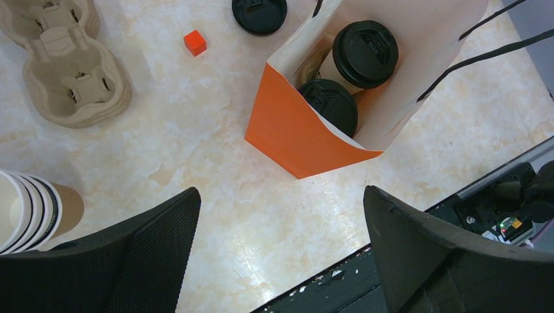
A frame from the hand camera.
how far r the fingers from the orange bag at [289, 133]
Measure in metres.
Approx. 0.145 metres
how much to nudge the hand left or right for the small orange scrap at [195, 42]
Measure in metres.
Left by 0.135 metres
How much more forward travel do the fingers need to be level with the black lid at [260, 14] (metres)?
Approx. 0.410 metres
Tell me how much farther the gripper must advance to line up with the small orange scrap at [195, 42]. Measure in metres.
Approx. 0.336 metres
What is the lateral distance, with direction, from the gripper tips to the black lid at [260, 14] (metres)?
Left by 0.037 metres
